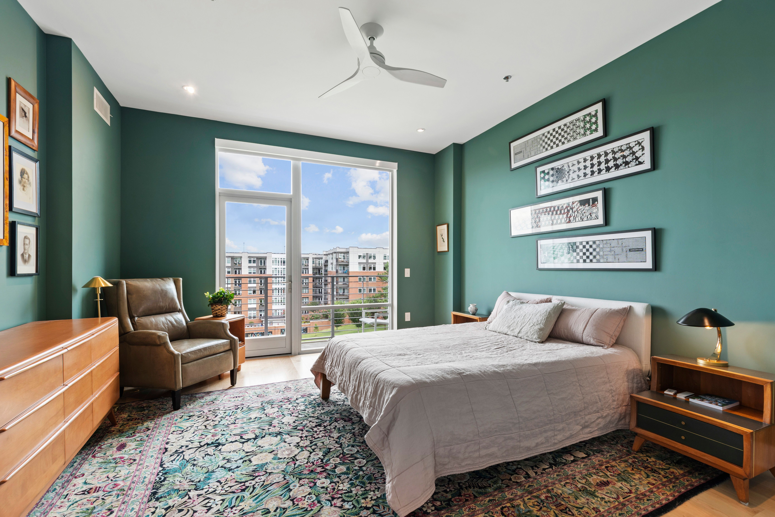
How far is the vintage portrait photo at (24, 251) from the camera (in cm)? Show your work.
Edge pixels: (23, 222), (23, 275)
Real size ≈ 36.1 cm
Size in the image = 275 - 222 = 53 px
Focal length ≈ 320 px
Distance = focal length · real size / size in the image = 320 · 36.1 / 53 = 218.0 cm
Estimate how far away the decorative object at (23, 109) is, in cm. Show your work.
Edge pixels: (8, 77), (37, 150)
Real size ≈ 57.7 cm
Size in the image = √((37 - 8)² + (150 - 77)²) = 79 px
Distance = focal length · real size / size in the image = 320 · 57.7 / 79 = 233.7 cm
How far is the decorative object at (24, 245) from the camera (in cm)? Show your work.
Edge pixels: (24, 222), (24, 275)
Real size ≈ 35.9 cm
Size in the image = 275 - 222 = 53 px
Distance = focal length · real size / size in the image = 320 · 35.9 / 53 = 216.8 cm
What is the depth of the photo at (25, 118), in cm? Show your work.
Edge pixels: (9, 77), (37, 150)
Real size ≈ 57.8 cm
Size in the image = √((37 - 9)² + (150 - 77)²) = 78 px
Distance = focal length · real size / size in the image = 320 · 57.8 / 78 = 237.1 cm
